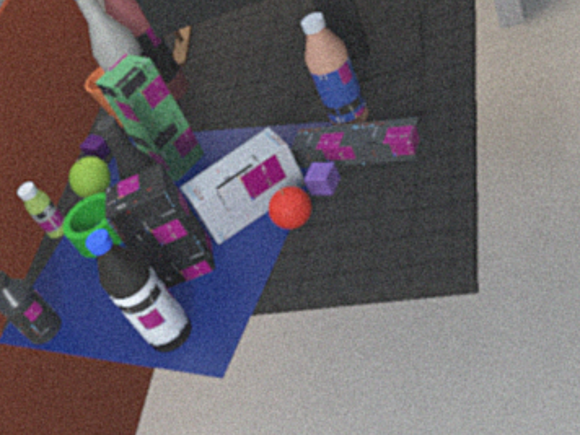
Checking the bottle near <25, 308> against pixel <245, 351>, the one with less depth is the bottle near <25, 308>.
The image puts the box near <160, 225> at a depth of 40.2 inches.
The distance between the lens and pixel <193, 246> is 41.6 inches.
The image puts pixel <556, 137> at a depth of 84.8 inches.
